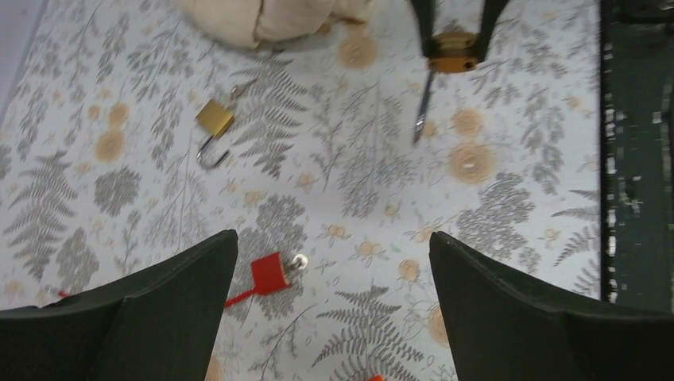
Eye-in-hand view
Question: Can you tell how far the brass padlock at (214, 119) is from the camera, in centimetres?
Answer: 37.5 cm

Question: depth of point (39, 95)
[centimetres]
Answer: 45.2 cm

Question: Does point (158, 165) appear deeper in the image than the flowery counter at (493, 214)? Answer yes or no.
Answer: yes

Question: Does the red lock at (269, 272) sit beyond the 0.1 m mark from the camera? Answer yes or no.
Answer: yes

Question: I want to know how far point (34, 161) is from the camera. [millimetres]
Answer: 427 mm

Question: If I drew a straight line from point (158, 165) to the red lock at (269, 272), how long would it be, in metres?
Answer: 0.192 m

